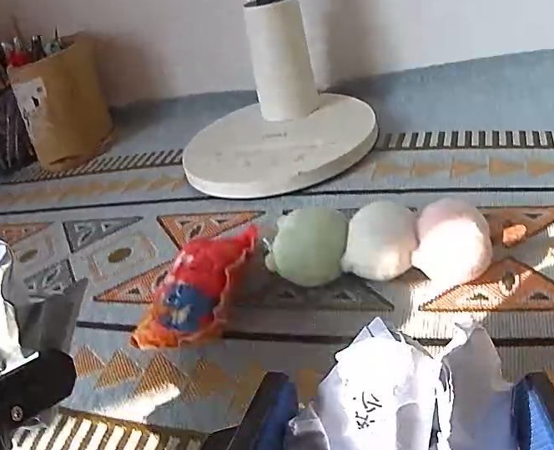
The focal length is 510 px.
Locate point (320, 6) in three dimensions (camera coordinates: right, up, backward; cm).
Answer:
(3.1, 19.5, -43.0)

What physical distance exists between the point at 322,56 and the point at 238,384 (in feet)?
1.083

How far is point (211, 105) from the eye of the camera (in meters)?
0.507

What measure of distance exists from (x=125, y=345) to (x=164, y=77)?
0.340 metres

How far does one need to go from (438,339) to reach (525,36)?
11.94 inches

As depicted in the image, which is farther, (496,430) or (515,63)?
(515,63)

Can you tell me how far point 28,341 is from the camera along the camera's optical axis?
0.159 metres

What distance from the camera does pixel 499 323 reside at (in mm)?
215

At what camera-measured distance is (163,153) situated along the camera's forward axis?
18.21 inches

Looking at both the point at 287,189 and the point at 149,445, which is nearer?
the point at 149,445

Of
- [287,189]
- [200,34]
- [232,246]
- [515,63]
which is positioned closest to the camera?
[232,246]

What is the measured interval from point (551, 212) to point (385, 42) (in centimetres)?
23.4

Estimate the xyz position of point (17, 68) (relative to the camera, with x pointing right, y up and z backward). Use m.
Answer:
(-0.264, 0.152, -0.446)

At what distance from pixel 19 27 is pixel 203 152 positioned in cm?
35.1

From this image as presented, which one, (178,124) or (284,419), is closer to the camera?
(284,419)

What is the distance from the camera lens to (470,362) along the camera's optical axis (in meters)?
0.103

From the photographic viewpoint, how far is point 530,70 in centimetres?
38.2

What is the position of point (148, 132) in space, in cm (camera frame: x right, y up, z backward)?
(-13.5, 9.4, -51.4)

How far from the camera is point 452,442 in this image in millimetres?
90

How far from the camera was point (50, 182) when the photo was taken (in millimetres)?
488

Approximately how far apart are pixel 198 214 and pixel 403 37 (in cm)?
23.5

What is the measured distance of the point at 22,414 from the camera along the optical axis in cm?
13.2

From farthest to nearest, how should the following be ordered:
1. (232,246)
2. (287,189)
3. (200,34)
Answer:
(200,34)
(287,189)
(232,246)
